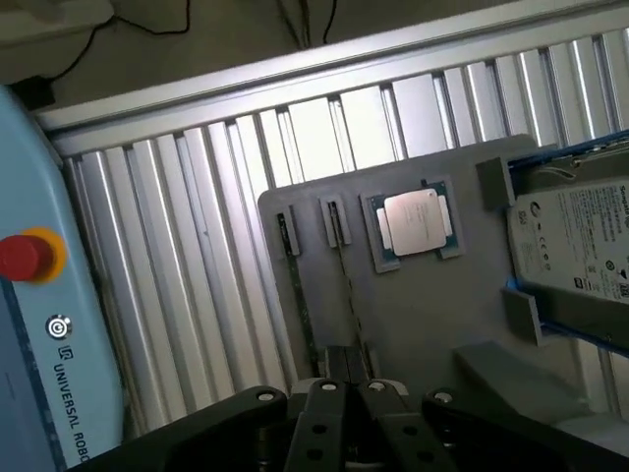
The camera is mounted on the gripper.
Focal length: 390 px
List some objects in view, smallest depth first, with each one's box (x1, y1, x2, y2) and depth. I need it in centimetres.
1. computer processor chip: [384, 189, 447, 257], 26.8 cm
2. gray plastic tray: [258, 136, 578, 392], 28.4 cm

